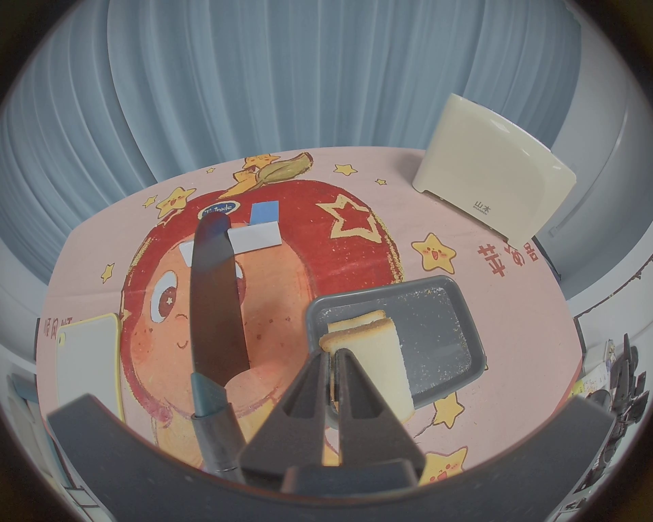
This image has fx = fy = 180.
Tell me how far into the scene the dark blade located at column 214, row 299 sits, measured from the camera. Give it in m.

0.118 m

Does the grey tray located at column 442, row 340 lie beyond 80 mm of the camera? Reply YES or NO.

YES

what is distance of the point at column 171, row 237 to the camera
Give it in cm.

20.2 cm

